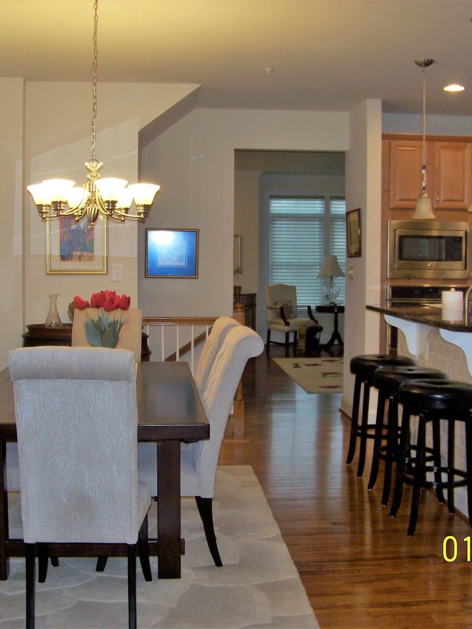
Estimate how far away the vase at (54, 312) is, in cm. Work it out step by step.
Endpoints: (53, 294), (53, 327)
Physical span ~ 24.5 cm
Span in pixels = 327 - 294 = 33 px
Focal length ~ 870 px
Depth = focal length * physical span / span in pixels = 870 * 24.5 / 33 = 645.9 cm
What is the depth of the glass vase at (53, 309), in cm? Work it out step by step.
Endpoints: (53, 294), (53, 327)
Physical span ~ 24.5 cm
Span in pixels = 327 - 294 = 33 px
Depth = focal length * physical span / span in pixels = 870 * 24.5 / 33 = 645.9 cm
